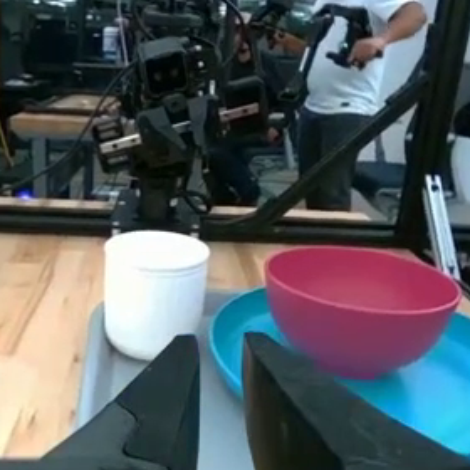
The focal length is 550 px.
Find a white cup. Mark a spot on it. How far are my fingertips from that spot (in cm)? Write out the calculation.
Where the fingertips would meet: at (227, 358), depth ≈ 11.0 cm
White cup: at (156, 259), depth ≈ 45.3 cm
Forward = object depth − fingertip depth = 45.3 − 11.0 = 34.3 cm
Right of the fingertips ≈ -2.7 cm
Down from the fingertips ≈ -2.2 cm
Straight-line distance = √(forward² + right² + down²) = √(34.3² + (-2.7)² + (-2.2)²) = 34.5 cm
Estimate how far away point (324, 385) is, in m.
0.080
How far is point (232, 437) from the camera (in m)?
0.372
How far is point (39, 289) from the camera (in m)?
0.590
